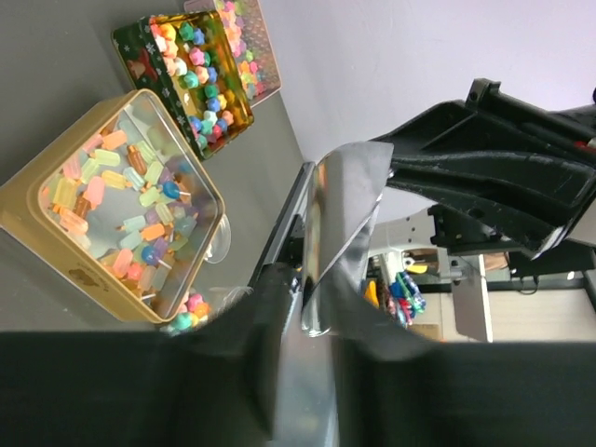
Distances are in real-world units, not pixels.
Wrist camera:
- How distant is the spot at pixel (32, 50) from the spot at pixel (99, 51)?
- 7.6 cm
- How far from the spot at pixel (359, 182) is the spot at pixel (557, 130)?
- 13.6 cm
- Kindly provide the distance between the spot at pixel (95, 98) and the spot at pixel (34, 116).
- 7.4 cm
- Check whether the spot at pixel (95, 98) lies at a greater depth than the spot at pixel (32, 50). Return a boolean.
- true
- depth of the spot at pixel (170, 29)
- 47.9 cm
